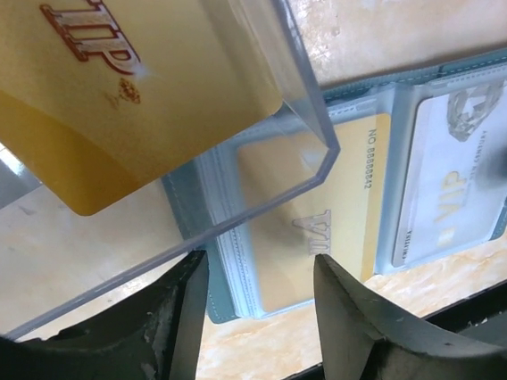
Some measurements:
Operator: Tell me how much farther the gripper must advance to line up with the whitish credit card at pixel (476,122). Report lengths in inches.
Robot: 1.5
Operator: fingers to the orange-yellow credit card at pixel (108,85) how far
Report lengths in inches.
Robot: 3.6
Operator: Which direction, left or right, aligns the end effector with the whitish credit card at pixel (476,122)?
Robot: right
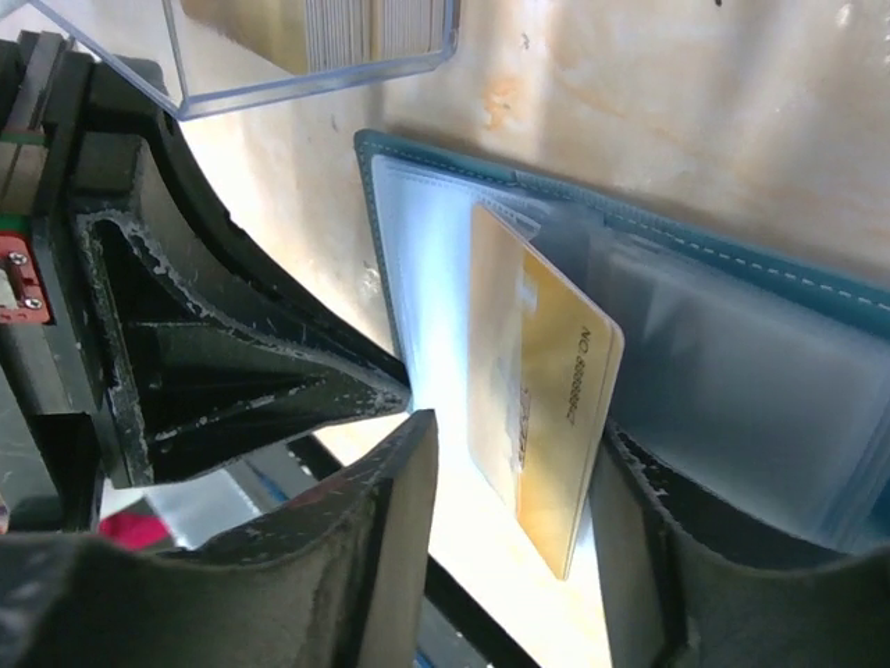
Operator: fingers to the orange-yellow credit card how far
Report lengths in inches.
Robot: 1.1
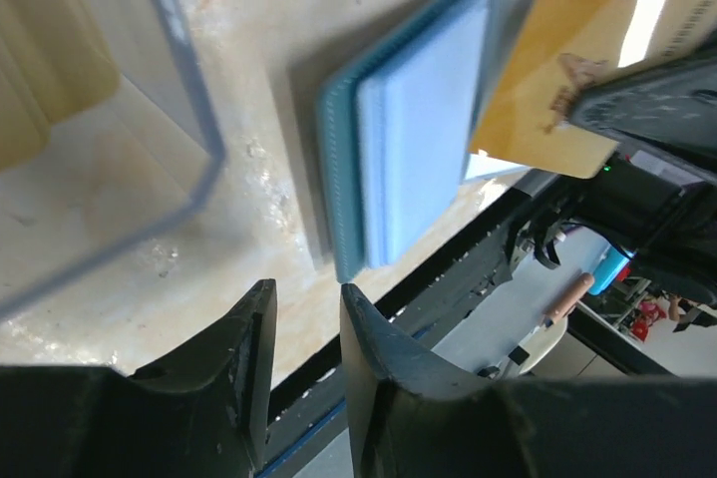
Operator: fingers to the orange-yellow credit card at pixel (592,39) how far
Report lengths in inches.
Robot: 5.2
